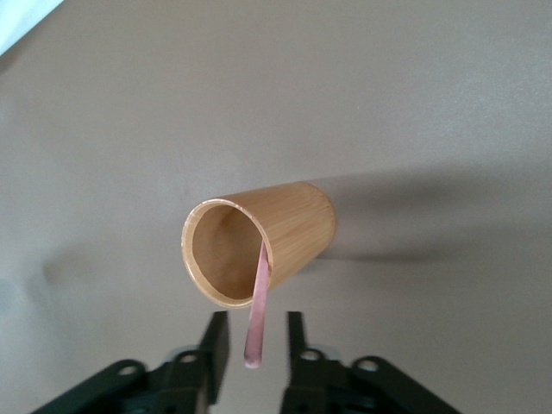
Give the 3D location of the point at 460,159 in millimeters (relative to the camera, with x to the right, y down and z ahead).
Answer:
(147, -39, 268)

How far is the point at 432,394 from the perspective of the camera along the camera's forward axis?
95 mm

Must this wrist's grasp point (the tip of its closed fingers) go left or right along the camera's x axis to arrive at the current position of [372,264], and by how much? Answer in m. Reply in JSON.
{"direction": "right", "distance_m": 0.100}

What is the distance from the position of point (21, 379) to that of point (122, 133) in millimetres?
705

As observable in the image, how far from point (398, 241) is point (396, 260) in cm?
1.8

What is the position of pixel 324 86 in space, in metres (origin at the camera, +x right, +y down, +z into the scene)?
(0.044, -0.114, 0.313)

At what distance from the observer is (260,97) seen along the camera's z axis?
348 mm

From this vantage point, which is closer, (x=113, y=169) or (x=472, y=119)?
(x=472, y=119)

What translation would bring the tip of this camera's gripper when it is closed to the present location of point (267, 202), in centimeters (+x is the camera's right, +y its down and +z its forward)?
(0.3, -6.4, 9.5)

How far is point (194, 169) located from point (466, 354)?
34.1 cm

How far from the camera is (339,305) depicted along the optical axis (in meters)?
0.34

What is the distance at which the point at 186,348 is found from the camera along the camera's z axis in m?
0.47

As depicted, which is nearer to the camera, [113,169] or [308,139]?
[308,139]

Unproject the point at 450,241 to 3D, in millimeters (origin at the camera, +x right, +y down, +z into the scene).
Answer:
(146, 28, 281)

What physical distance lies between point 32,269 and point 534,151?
812 mm

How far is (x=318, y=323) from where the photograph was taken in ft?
1.17

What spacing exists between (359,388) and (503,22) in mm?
273

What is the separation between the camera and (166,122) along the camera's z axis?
41.9cm

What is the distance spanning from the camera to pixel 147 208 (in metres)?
0.46

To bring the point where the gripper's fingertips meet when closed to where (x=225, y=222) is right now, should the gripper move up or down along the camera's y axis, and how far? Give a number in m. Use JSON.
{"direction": "up", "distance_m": 0.048}

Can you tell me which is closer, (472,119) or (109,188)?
(472,119)

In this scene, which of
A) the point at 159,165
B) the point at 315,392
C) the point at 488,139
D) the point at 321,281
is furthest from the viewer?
the point at 159,165

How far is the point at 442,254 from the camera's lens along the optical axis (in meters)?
0.29

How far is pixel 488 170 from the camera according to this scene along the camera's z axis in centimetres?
26.0

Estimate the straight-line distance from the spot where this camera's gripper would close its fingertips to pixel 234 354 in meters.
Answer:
0.29

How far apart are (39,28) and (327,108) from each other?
506mm

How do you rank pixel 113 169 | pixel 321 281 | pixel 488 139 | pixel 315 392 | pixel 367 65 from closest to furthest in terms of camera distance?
pixel 315 392 < pixel 488 139 < pixel 367 65 < pixel 321 281 < pixel 113 169
